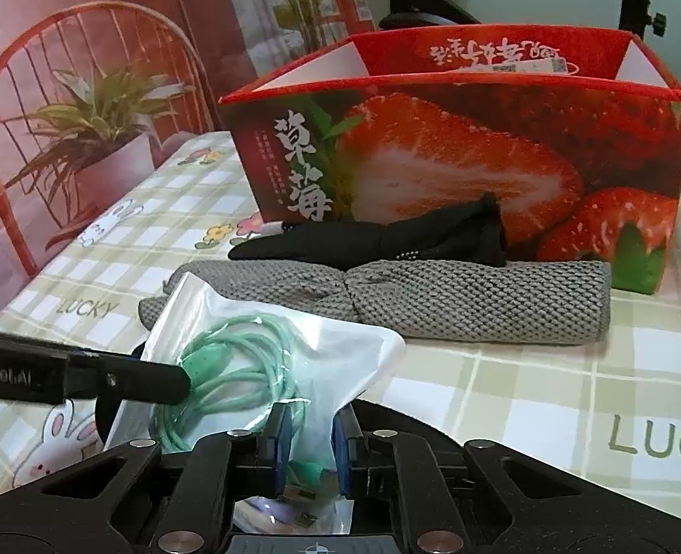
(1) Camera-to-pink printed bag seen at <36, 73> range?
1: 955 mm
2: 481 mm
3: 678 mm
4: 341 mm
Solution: 2
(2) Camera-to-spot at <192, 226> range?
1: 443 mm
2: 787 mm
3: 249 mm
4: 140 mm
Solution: 1
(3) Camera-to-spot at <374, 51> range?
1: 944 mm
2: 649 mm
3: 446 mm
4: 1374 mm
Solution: 3
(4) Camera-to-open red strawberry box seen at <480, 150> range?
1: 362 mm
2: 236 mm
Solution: 2
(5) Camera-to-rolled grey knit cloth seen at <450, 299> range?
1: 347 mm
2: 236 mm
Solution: 2
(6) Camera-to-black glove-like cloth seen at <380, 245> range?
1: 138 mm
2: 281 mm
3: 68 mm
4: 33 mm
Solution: 2
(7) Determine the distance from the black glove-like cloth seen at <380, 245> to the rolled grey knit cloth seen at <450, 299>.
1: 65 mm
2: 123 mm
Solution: 1
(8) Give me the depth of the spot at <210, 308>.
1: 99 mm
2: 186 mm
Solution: 2
